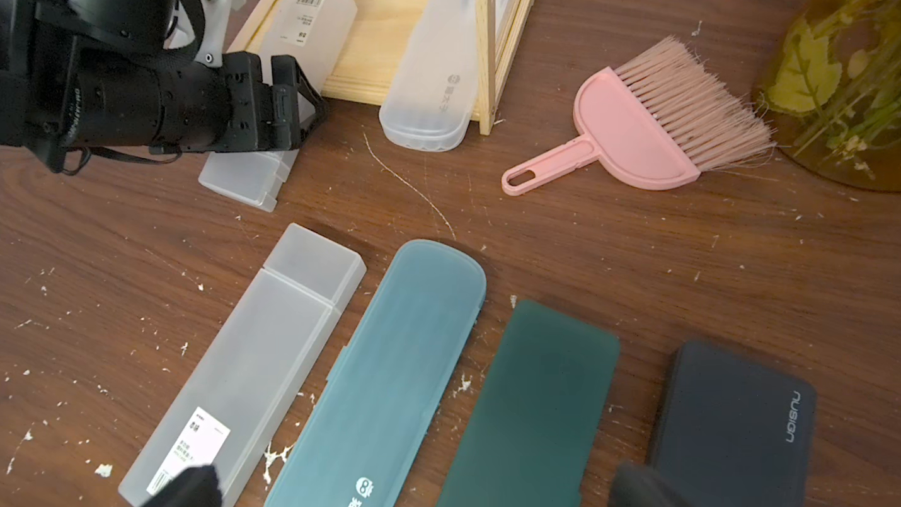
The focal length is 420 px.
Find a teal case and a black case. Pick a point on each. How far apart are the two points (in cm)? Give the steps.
Teal case: at (334, 492), depth ~ 27.2 cm
Black case: at (729, 449), depth ~ 23.7 cm
Gap in the image plane ~ 22.9 cm
Depth gap = 27.2 - 23.7 = 3.5 cm
Distance = sqrt(gap in the image plane**2 + depth gap**2) = sqrt(22.9**2 + 3.5**2) = 23.2 cm
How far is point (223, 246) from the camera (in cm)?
39.6
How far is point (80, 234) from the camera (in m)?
0.44
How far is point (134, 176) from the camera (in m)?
0.46
